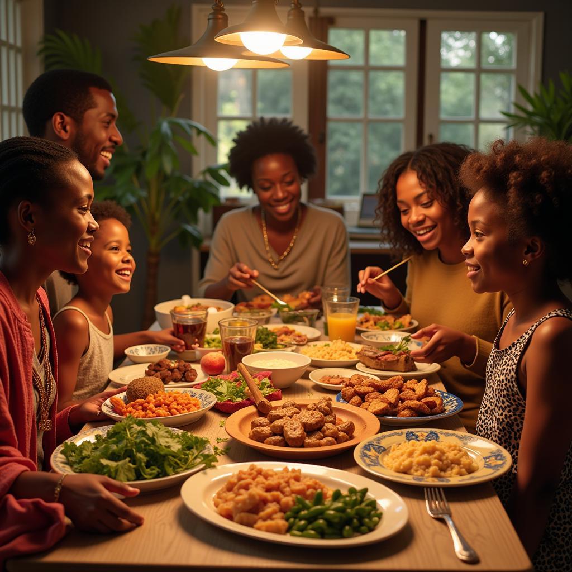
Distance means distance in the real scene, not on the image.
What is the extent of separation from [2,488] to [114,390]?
0.67 m

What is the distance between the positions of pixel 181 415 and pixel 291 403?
0.86 ft

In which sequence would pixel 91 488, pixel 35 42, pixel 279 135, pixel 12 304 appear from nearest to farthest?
pixel 91 488 → pixel 12 304 → pixel 279 135 → pixel 35 42

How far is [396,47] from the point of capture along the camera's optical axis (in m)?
5.50

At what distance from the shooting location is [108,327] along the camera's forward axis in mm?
2328

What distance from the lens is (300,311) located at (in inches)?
109

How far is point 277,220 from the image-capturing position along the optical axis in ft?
12.0

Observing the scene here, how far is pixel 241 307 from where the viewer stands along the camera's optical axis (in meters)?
2.84

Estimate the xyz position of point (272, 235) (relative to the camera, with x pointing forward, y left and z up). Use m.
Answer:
(3.66, 0.07, 0.27)

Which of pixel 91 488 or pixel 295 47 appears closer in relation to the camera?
pixel 91 488

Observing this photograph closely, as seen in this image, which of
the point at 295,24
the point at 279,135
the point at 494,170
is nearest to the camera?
the point at 494,170

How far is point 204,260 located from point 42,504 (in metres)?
4.36

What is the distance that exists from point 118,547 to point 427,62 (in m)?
5.13

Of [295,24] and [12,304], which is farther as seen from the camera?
[295,24]

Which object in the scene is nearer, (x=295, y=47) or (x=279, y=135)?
(x=295, y=47)

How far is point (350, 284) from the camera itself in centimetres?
363

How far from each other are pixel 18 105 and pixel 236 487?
4.20 meters

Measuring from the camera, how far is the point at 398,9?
535cm

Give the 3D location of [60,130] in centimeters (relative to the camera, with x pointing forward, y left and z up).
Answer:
(256, 85, 58)

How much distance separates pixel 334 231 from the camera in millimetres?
3643

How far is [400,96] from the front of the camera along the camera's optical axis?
5.58 m

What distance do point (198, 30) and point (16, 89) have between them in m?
1.49

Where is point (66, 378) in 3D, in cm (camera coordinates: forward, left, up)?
(201, 65, -27)
